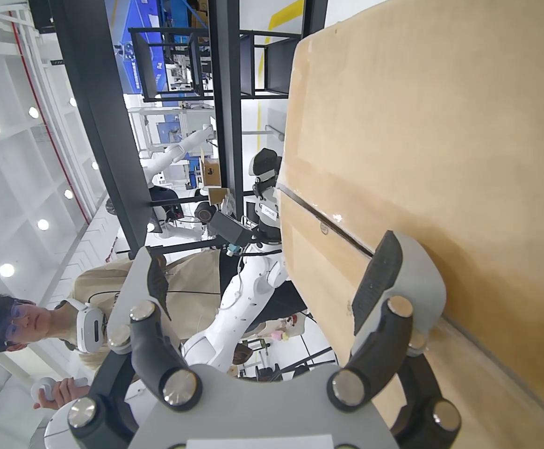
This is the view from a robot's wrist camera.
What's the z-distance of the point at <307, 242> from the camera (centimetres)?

18.9 centimetres

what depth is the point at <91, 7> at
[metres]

0.510 metres

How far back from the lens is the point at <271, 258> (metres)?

0.464 metres

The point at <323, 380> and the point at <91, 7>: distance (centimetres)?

87.1 centimetres

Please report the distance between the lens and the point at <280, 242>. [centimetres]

44.0 centimetres

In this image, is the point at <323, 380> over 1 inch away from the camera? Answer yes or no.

yes

